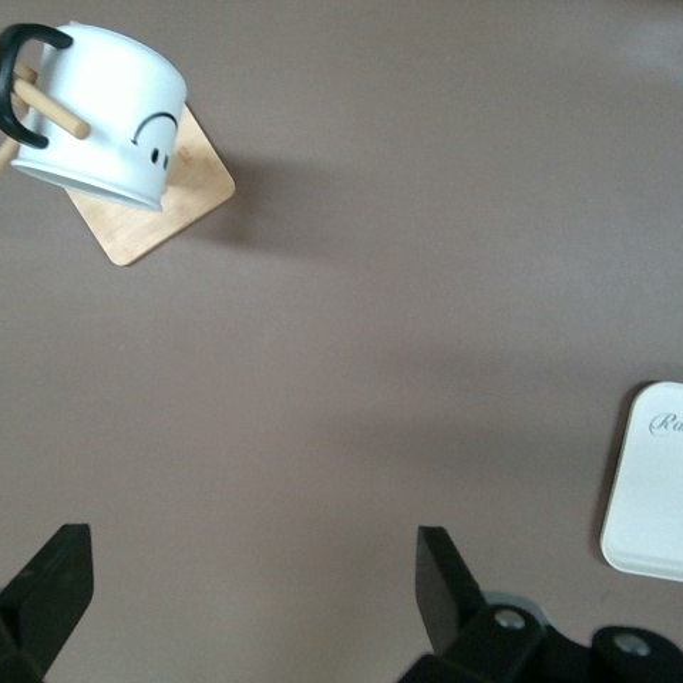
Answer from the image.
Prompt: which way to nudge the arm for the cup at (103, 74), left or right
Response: left

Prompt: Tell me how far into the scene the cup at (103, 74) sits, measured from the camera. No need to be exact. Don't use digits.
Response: thirty-one centimetres

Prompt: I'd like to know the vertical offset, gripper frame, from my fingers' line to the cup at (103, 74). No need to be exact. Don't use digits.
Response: up twenty centimetres

